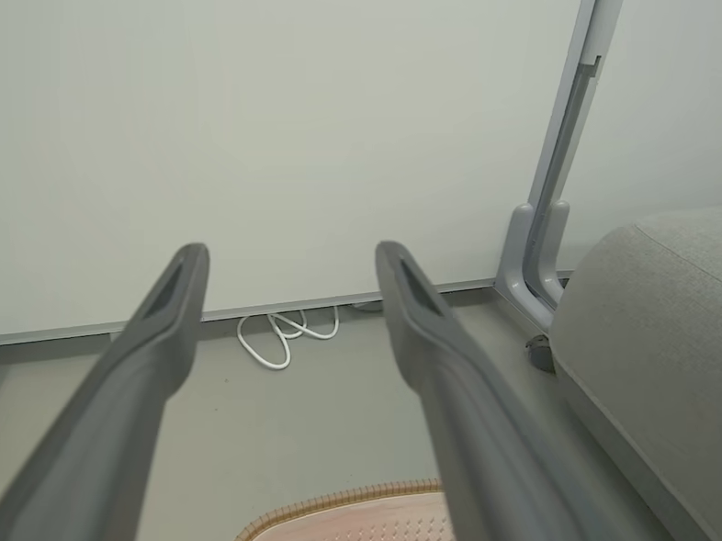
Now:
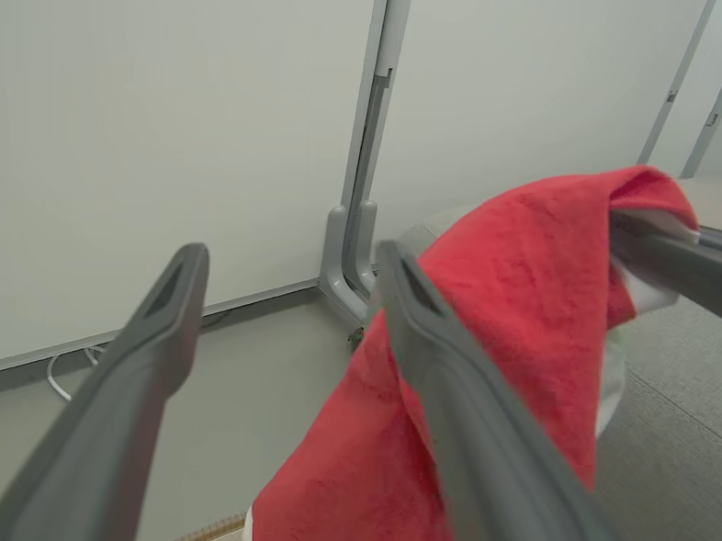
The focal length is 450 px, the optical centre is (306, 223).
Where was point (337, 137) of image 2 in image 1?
[531, 130]
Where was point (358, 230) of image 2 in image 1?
[545, 231]
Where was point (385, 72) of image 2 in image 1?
[592, 59]
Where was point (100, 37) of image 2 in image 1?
[316, 32]
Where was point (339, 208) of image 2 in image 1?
[525, 205]
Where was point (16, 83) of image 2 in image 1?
[246, 74]
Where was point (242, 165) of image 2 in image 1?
[429, 155]
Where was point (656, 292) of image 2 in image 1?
out of view
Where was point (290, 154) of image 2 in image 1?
[479, 147]
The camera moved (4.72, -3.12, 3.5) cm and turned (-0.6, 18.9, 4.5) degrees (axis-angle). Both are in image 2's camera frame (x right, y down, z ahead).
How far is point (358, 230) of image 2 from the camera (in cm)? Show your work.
Match in image 1: (545, 231)
Lens distortion: small
Without the rotation = (545, 231) rotated by (0.6, -18.9, -4.5) degrees = (378, 214)
Disparity in x = 378 - 358 = 20 px
Pixels from centre = 378 - 306 = 72 px
Depth = (focal length * move right - pixels from centre * move ahead) / disparity = (450 * 4.72 - 72 * 3.5) / 20 = (2124 - 252) / 20 = 1872 / 20 = 93.6 cm
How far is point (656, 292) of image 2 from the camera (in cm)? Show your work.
Match in image 1: out of view, so can't triangulate
Depth ~ 16.4 cm
